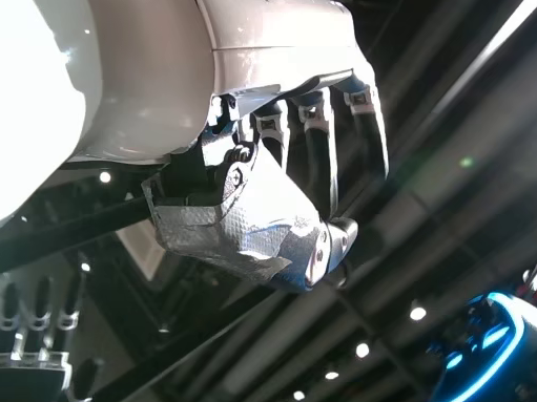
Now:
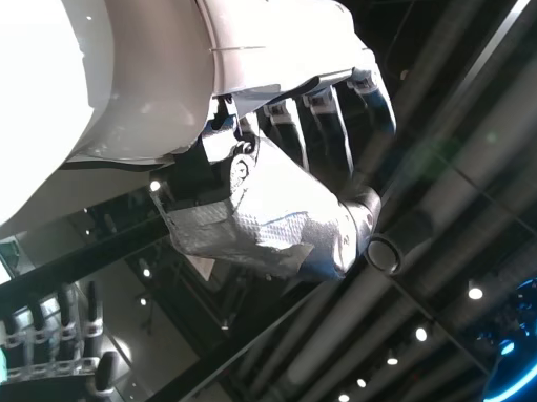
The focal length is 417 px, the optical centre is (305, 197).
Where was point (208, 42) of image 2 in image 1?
moved
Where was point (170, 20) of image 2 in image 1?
moved
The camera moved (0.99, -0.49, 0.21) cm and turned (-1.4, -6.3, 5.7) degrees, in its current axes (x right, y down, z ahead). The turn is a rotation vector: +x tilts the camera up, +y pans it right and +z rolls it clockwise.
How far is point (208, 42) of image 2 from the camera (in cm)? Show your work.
In image 1: it moved, so can't triangulate
Estimated depth ≈ 10.0 cm
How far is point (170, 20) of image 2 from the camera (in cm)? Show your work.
In image 1: it moved, so can't triangulate
Estimated depth ≈ 9.9 cm
